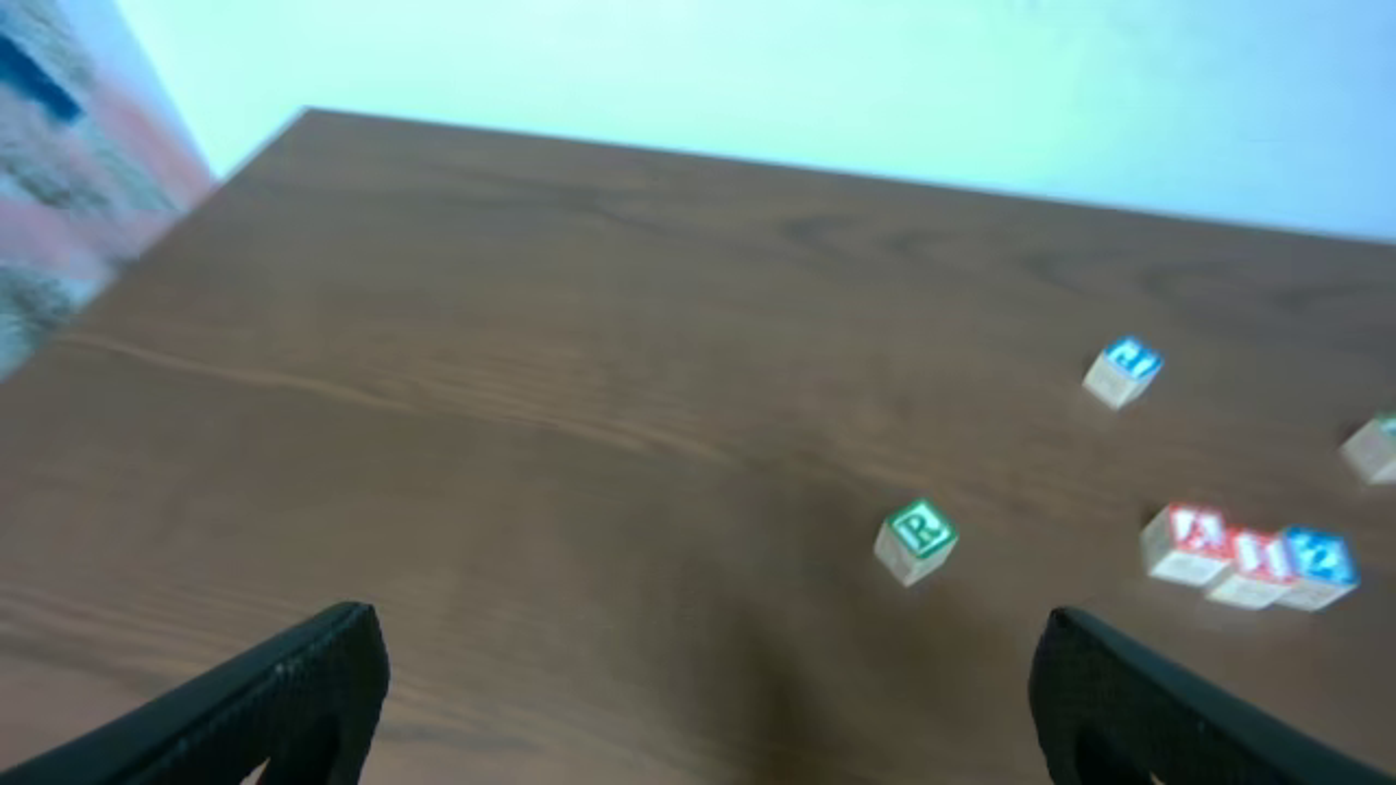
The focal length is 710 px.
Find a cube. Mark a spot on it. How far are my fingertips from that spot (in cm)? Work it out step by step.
Where the fingertips would meet: at (695, 643), depth ≈ 9.5 cm
Cube: at (919, 535), depth ≈ 38.3 cm
Forward = object depth − fingertip depth = 38.3 − 9.5 = 28.8 cm
Right of the fingertips ≈ 11.8 cm
Down from the fingertips ≈ 4.3 cm
Straight-line distance = √(forward² + right² + down²) = √(28.8² + 11.8² + 4.3²) = 31.4 cm
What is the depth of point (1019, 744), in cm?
34.3
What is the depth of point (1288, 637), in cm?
38.0
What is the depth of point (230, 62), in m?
0.745
